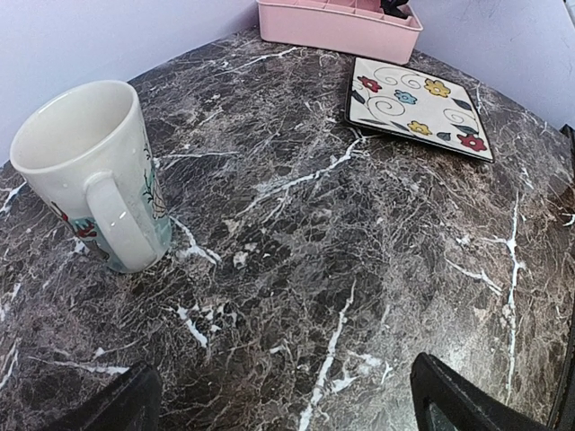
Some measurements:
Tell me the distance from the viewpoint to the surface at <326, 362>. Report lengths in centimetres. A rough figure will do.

21 centimetres.

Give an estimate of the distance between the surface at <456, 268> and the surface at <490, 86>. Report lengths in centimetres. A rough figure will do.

49 centimetres.

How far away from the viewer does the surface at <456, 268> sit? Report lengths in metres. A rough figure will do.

0.26 metres.

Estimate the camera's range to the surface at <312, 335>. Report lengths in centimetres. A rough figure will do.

22 centimetres.

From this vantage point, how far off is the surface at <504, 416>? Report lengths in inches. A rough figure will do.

2 inches.

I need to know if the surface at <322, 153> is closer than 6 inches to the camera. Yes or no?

No.

